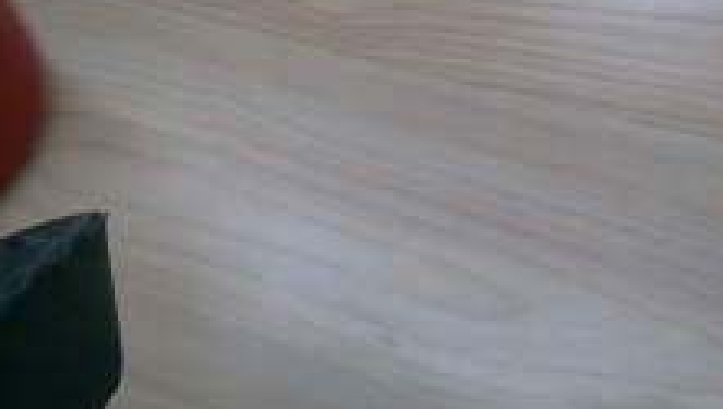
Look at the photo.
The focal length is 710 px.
[request] How far does point (175, 60) lie from the point of view of this shot? Measure in centimetres.
[reply] 16.3
[request] Looking at this photo, is point (263, 109) farther from the camera than point (394, 351)?
[reply] Yes.
[request] What is the depth value of point (368, 119)? Measure in centimetres.
[reply] 15.1
[request] Can you tell if point (489, 227) is more than 8 centimeters away from the camera?
[reply] Yes.
[request] From this vantage point, how far off is point (37, 109)? Measure in centimetres.
[reply] 15.6
[request] Depth to point (678, 57), please. Measure in centimetres.
[reply] 15.3
